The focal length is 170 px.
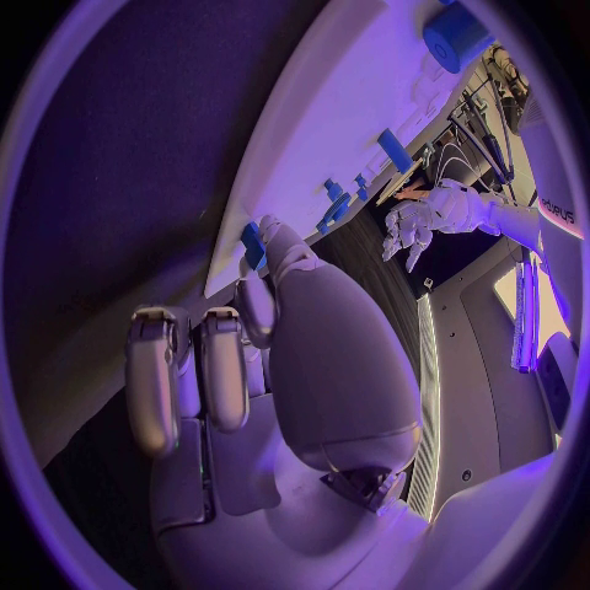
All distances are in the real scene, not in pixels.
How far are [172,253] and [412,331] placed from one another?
7.699 ft

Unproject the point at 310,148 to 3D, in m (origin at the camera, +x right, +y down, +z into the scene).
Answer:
(0.012, -0.068, 0.082)

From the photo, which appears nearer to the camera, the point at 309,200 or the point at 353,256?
the point at 309,200

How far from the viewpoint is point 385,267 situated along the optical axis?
6.128 ft

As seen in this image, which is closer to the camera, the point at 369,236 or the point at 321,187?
the point at 321,187

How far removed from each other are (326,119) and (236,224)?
0.271 ft

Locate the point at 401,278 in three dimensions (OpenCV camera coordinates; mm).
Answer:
(1766, -213, 2291)

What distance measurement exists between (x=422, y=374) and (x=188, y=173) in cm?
226.3

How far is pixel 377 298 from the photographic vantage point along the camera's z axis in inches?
53.51

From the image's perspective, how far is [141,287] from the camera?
0.283 ft

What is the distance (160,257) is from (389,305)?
174.9 centimetres

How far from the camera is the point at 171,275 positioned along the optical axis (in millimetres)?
108

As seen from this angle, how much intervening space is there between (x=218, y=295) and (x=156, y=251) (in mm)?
154

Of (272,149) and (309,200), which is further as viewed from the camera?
(309,200)

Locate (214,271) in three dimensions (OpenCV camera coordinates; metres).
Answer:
(-0.072, -0.018, 0.148)

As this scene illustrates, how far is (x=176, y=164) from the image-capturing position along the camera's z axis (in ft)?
0.170

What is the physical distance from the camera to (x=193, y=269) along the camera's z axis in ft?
0.422

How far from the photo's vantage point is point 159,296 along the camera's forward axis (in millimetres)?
112

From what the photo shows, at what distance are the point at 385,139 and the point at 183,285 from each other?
217 mm

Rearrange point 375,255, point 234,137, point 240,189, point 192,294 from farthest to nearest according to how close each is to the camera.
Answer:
point 375,255
point 192,294
point 240,189
point 234,137

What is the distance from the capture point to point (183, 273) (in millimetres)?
120

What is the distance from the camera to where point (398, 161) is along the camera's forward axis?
117mm

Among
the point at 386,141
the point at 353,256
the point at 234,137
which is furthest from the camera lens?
the point at 353,256
